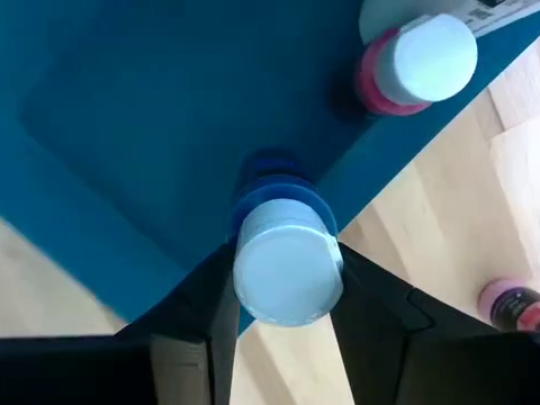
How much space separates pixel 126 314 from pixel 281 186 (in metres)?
0.106

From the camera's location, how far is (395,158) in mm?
170

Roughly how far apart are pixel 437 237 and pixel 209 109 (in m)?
0.164

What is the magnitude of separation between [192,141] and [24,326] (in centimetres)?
17.2

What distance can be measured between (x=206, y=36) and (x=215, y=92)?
0.106ft

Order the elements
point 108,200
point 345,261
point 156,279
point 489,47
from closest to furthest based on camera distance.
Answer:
point 345,261 < point 489,47 < point 156,279 < point 108,200

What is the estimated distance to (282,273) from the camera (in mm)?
87

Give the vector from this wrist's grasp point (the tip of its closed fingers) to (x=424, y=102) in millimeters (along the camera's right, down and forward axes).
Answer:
(48, -52, 19)

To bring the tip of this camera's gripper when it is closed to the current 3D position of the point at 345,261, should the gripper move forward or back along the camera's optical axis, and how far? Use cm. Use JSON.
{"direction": "back", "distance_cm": 1.8}

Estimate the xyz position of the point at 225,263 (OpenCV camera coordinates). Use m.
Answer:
(-0.011, 0.015, 0.088)

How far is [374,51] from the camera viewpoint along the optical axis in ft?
0.463

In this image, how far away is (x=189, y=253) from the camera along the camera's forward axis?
234mm

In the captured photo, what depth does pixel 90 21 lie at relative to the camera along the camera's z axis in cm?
20.7

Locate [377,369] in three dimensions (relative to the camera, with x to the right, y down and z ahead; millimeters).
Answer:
(21, 33, 74)

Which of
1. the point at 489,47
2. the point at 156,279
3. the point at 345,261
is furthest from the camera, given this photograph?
the point at 156,279

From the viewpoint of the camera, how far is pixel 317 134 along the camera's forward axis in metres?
0.222

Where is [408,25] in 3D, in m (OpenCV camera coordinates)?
(0.046, -0.058, 0.121)

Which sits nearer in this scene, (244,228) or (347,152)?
(244,228)

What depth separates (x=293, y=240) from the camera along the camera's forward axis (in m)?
0.085

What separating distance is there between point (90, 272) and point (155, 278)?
4.3 cm

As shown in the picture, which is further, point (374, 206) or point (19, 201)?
point (374, 206)

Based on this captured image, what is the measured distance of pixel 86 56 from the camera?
21.1cm

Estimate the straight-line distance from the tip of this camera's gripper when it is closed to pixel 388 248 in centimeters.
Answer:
14.5

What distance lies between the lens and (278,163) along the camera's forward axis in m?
0.139

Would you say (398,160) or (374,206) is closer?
(398,160)

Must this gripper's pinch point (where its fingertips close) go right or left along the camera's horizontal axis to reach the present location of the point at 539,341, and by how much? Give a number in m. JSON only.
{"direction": "right", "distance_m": 0.022}

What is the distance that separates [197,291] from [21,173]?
0.533 ft
